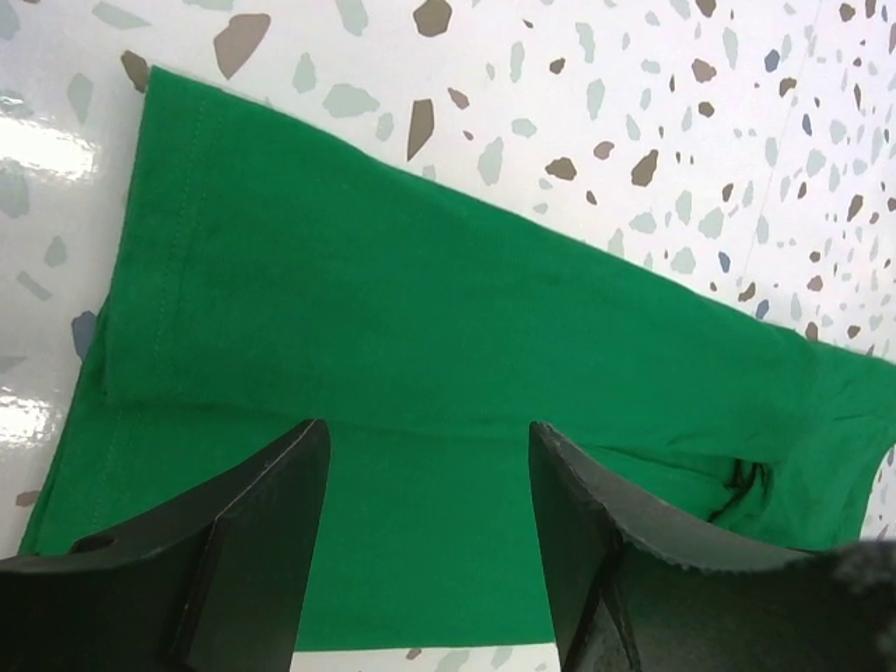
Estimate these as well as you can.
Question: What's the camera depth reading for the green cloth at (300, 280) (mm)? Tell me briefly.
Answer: Maybe 211 mm.

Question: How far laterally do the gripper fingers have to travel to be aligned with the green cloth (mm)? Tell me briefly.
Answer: Something like 52 mm left.

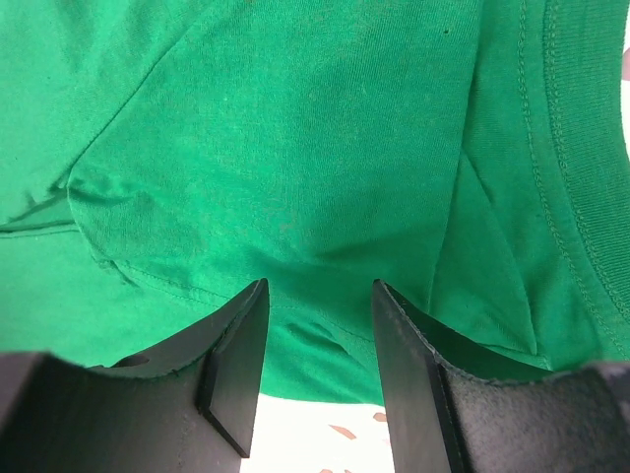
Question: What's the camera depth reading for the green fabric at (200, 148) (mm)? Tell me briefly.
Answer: Maybe 159 mm.

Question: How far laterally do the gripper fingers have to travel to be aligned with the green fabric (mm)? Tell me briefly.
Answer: Something like 49 mm left.

